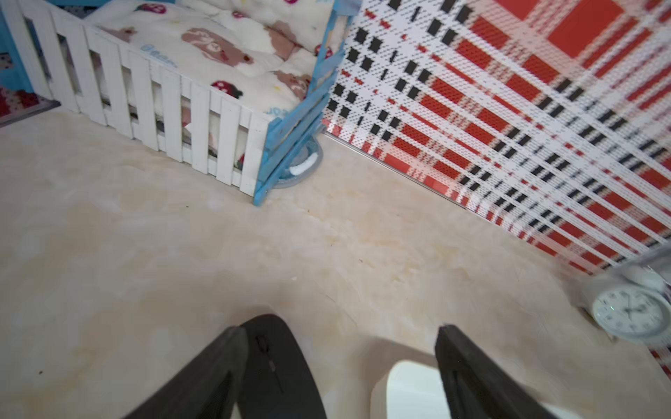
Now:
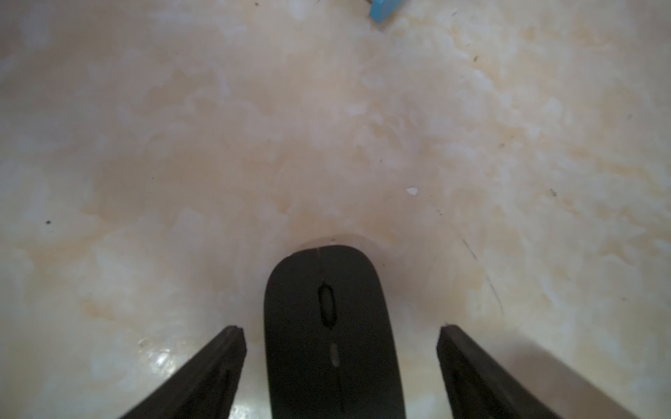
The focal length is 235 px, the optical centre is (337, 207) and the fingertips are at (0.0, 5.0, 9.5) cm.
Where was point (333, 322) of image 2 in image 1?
[267, 351]
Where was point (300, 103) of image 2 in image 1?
[221, 250]
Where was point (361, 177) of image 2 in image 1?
[265, 279]
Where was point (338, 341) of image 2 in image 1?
[273, 359]
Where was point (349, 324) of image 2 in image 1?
[277, 350]
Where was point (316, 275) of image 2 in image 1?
[254, 331]
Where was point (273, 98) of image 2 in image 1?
[205, 251]
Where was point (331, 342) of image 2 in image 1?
[268, 360]
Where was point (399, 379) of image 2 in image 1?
[313, 381]
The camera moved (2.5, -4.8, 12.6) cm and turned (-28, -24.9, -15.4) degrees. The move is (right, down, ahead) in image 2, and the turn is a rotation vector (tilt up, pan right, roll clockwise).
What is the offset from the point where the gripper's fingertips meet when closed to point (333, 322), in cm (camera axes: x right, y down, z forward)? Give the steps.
Same point in image 1: (267, 351)
Lens distortion: small
Corrected for the turn = (267, 351) rotated by (28, 24.9, 15.4) degrees = (359, 212)
Disparity in y = 212 - 322 = -110 px
Pixels from centre = 212 - 207 = 5 px
Depth = (focal length * move down - pixels from centre * move ahead) / disparity = (235 * (-4.8) - 5 * 12.6) / (-110) = (-1128 - 63) / (-110) = -1191 / (-110) = 10.8 cm
Right of the camera ~ -0.2 cm
Down from the camera ~ 5.0 cm
Offset = (right, down, depth) - fingertips = (-0.2, 5.0, 10.8) - (0.0, 5.0, 9.5) = (-0.2, 0.0, 1.3) cm
Between the fingers? maybe
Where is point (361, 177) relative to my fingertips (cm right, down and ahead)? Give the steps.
Same point in image 1: (265, 279)
Lens distortion: small, but non-square pixels can throw off triangulation
Estimated depth ~ 13.8 cm
Right of the camera ~ 1.4 cm
Down from the camera ~ -1.6 cm
Offset = (right, down, depth) - fingertips = (1.4, -1.6, 13.8) - (0.0, 5.0, 9.5) = (1.4, -6.6, 4.3) cm
Between the fingers? no
